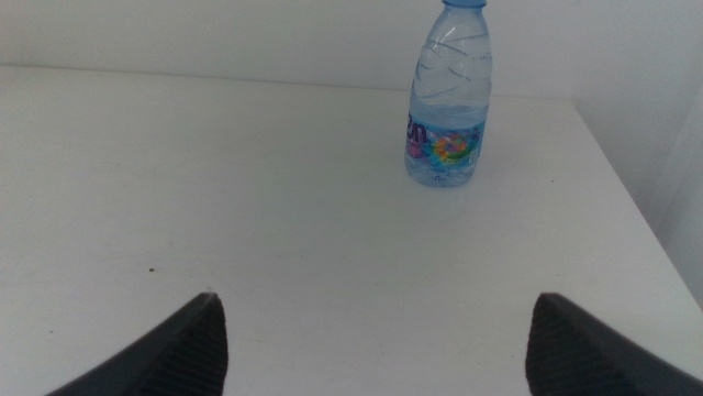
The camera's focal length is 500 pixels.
**Looking through the gripper camera, what's the vertical distance between the gripper's aim line and the bottle at pixel (450,92) (millimetres)? A rough figure will do. Digits only. Positive means up.**
12

**By how much, and which way, is the bottle at pixel (450,92) off to the side of the gripper (millimetres)? A rough figure will do. Digits only. Count left as positive.**
-70

**Range to the bottle at pixel (450,92) (millimetres)? A rough figure will do. Digits only.**
390

